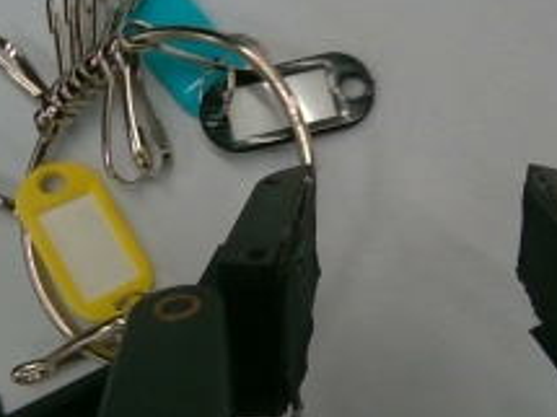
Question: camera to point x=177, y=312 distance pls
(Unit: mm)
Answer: 71 mm

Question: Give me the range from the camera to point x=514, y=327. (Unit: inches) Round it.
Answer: 5 in

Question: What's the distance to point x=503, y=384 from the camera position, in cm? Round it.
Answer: 14 cm

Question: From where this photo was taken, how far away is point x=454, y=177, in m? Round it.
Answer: 0.15 m

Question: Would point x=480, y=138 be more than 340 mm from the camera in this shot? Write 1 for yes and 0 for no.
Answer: 0

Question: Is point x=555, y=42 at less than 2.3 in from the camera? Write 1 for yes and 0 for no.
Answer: 0

